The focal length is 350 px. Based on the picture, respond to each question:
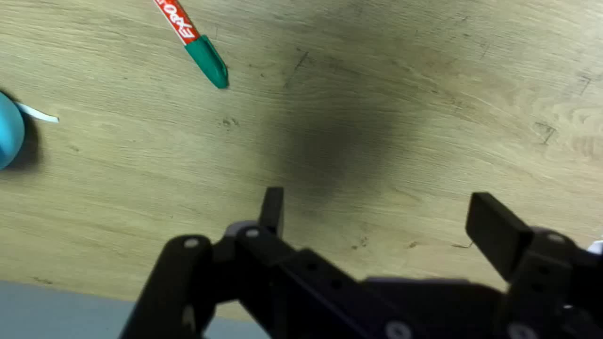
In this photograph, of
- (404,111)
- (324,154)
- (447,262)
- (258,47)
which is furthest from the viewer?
(447,262)

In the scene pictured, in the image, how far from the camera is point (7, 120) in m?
0.35

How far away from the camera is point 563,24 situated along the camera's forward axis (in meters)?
0.34

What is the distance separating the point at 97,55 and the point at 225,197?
0.21 metres

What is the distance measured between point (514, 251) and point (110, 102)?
0.39 m

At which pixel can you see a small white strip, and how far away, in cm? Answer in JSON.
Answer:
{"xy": [38, 114], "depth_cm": 38.0}

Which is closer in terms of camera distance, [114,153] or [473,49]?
[473,49]

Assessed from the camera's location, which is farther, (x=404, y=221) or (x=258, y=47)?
(x=404, y=221)

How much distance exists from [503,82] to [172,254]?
37.9cm

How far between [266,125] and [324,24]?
123 mm

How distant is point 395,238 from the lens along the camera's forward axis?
1.573 ft

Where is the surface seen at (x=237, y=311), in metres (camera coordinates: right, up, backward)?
(-0.111, -0.235, -0.573)

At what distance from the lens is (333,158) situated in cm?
41.1

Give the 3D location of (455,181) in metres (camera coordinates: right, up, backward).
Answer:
(0.187, -0.014, -0.430)

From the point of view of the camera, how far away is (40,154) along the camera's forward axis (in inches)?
16.02

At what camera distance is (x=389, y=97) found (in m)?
0.37

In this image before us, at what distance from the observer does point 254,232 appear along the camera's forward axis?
116mm

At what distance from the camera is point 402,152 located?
40.8 cm
